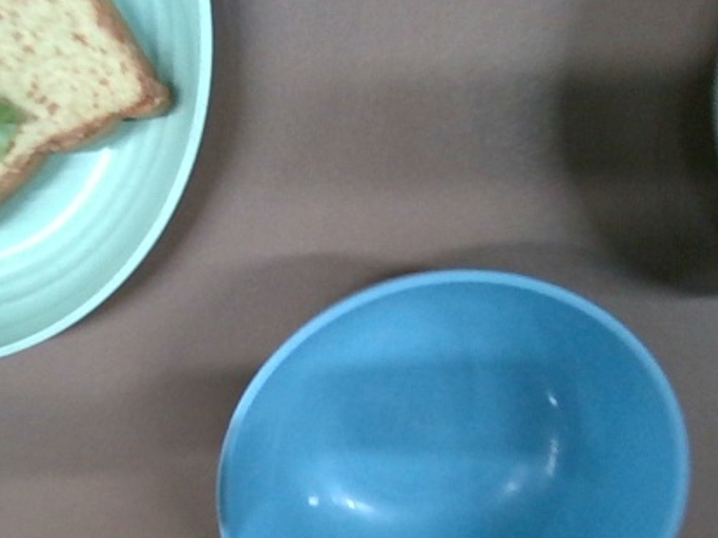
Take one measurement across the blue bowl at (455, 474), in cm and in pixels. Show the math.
Actual size: about 13.3 cm
Edges: (221, 532), (681, 416)
Size in the image = sqrt((681 - 221)^2 + (532 - 416)^2) = 474 px
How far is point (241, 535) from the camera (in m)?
0.21
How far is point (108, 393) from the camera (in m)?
0.25
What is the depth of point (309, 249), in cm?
22.9
